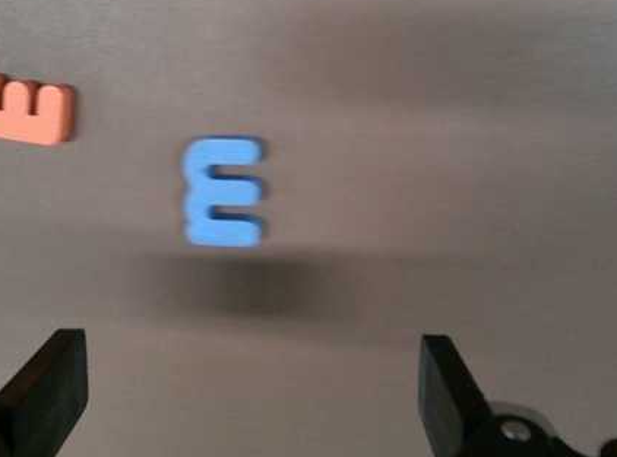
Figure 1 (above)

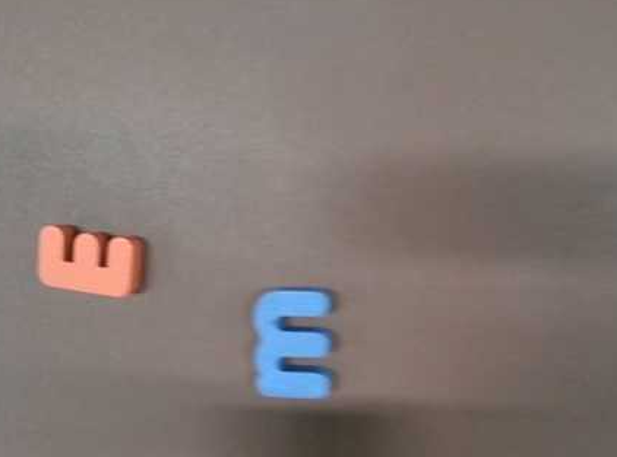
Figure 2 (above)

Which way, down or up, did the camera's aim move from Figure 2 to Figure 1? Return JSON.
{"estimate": "down"}
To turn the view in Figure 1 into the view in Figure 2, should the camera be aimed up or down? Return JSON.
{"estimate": "up"}
